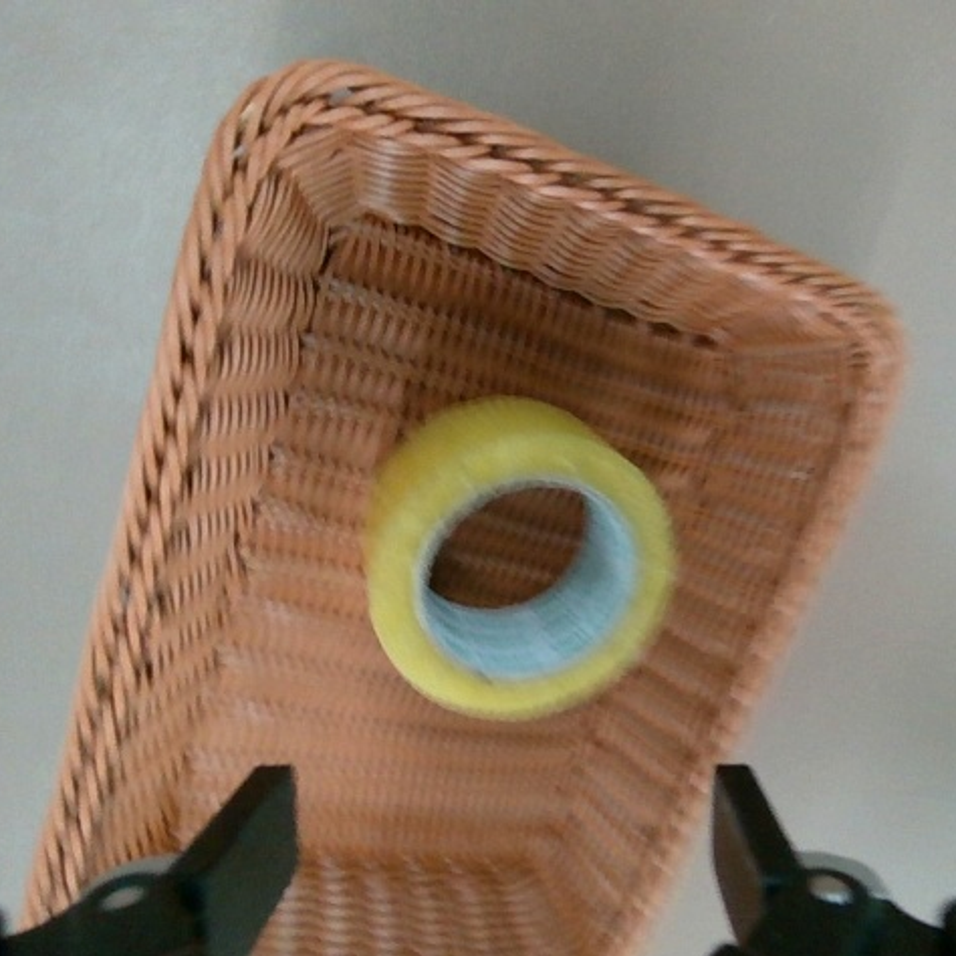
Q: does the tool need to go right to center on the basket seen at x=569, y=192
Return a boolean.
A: True
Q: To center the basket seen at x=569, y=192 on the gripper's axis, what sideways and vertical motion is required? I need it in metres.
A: Right 0.01 m, up 0.14 m
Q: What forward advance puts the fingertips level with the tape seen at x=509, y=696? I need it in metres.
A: 0.12 m
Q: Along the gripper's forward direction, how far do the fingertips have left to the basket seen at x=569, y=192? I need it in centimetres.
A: 8 cm
